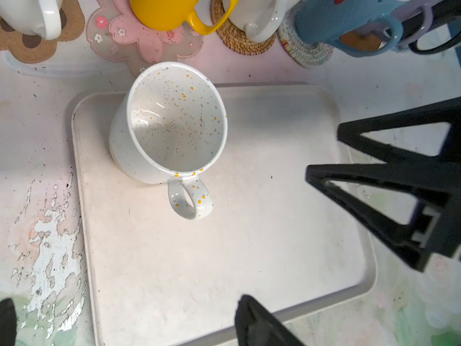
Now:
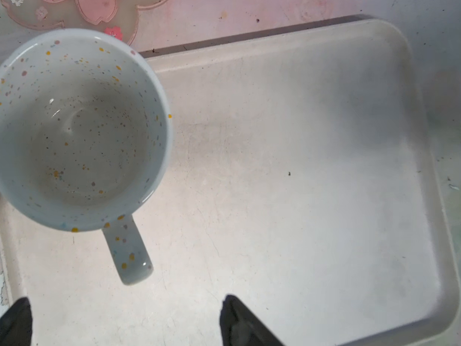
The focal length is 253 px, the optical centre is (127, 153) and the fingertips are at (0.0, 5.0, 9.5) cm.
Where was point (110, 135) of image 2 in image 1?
[159, 137]
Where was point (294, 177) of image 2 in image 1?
[274, 179]
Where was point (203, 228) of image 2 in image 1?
[217, 209]
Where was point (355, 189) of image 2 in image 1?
[311, 191]
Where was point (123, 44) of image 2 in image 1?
[201, 74]
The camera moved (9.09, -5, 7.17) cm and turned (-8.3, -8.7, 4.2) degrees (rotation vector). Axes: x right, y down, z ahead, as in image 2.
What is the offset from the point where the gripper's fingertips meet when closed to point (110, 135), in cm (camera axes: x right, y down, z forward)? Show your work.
Same point in image 1: (159, 137)
Lens distortion: small
With the camera's turn undone = (159, 137) rotated by (8.3, 8.7, -4.2) degrees = (198, 95)
Disparity in x = 198 - 110 = 88 px
Pixels from centre = 198 - 127 = 71 px
Depth = (focal length * move right - pixels from centre * move ahead) / disparity = (253 * 9.09 - 71 * 7.17) / 88 = (2299.77 - 509.07) / 88 = 1790.7 / 88 = 20.3 cm
Right of the camera = (x - centre x) * depth / focal length = (110 - 127) * 20.3 / 253 = -1.4 cm
Down from the camera = (y - centre y) * depth / focal length = (135 - 153) * 20.3 / 253 = -1.4 cm
Offset = (right, down, depth) - fingertips = (-1.4, -1.4, 20.3) - (0.0, 5.0, 9.5) = (-1.4, -6.4, 10.8) cm
Between the fingers? no
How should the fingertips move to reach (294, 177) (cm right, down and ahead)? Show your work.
Same point in image 1: (274, 179)
Lens distortion: small
With the camera's turn undone = (274, 179) rotated by (8.3, 8.7, -4.2) degrees = (331, 130)
Disparity in y = 130 - 177 = -47 px
Pixels from centre = 130 - 153 = -23 px
Depth = (focal length * move down - pixels from centre * move ahead) / disparity = (253 * (-5) - (-23) * 7.17) / (-47) = (-1265 - (-164.91)) / (-47) = -1100.09 / (-47) = 23.4 cm
Right of the camera ≈ 15.5 cm
Down from the camera ≈ 2.0 cm
Offset = (right, down, depth) - fingertips = (15.5, 2.0, 23.4) - (0.0, 5.0, 9.5) = (15.5, -3.0, 13.9) cm
Between the fingers? no
